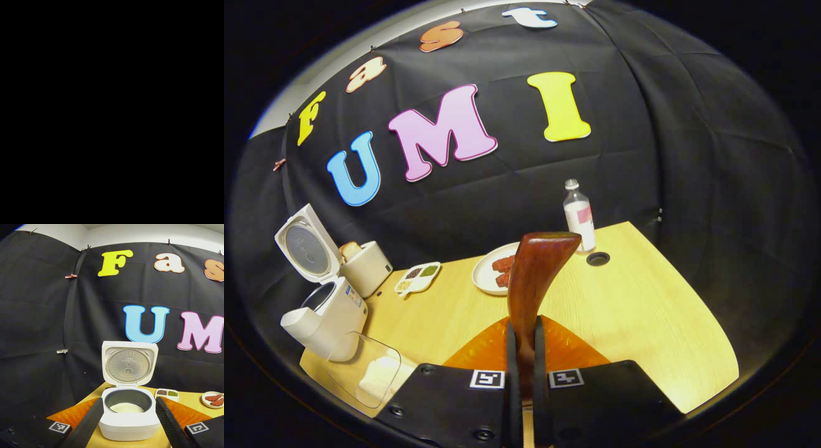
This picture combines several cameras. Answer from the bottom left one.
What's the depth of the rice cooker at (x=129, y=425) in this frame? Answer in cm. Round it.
27cm

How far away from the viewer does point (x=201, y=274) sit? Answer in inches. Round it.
24in

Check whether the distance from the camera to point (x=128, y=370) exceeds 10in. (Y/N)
Y

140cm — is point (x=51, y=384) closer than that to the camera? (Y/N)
Y

